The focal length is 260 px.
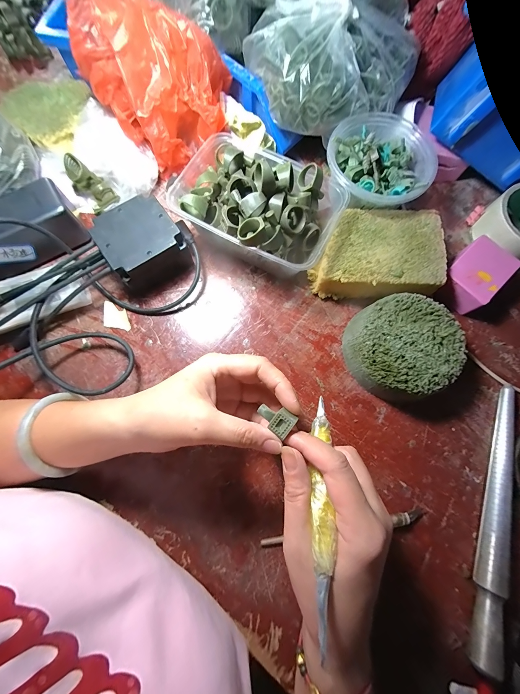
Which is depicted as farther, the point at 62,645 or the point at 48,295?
the point at 48,295

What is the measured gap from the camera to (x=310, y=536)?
16.7 centimetres

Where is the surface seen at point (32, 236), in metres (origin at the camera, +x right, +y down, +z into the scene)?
(-0.241, -0.117, 0.278)

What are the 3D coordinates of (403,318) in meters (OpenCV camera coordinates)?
(0.142, -0.028, 0.258)

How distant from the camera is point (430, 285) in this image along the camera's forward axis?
26.9 cm

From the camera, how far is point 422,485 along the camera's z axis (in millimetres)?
261

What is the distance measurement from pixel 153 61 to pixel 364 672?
0.511 metres

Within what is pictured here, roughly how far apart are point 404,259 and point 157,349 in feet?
0.924

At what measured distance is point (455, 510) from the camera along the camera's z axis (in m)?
0.256

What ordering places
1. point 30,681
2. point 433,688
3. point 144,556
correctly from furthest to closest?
point 433,688, point 144,556, point 30,681

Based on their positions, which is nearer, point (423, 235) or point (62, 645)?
point (62, 645)

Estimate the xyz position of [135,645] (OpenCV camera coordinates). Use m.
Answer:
(-0.073, 0.176, 0.154)

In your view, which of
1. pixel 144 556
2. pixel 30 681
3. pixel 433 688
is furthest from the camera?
pixel 433 688

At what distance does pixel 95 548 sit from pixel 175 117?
0.389 metres

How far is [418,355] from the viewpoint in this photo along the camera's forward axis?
0.812 feet

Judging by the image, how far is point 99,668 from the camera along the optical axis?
0.145 m

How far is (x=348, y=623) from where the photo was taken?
15.5 centimetres

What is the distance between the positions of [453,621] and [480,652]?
0.071ft

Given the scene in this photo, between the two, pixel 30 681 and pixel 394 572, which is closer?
pixel 30 681

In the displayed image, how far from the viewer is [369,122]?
29.7 centimetres

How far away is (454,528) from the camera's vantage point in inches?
9.92

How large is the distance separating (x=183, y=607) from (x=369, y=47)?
0.527 m

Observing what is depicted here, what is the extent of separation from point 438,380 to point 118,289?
1.154 ft
